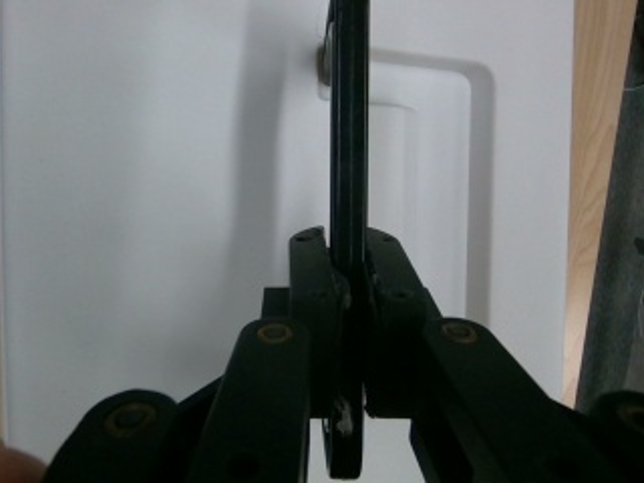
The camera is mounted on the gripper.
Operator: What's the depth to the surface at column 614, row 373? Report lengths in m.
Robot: 1.30 m
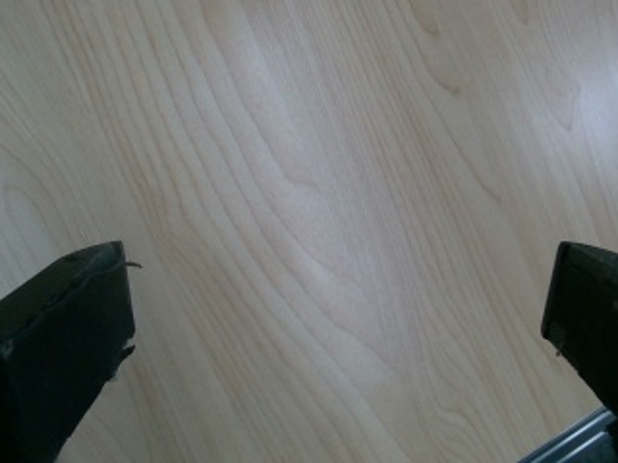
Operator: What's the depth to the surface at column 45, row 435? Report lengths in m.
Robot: 0.06 m
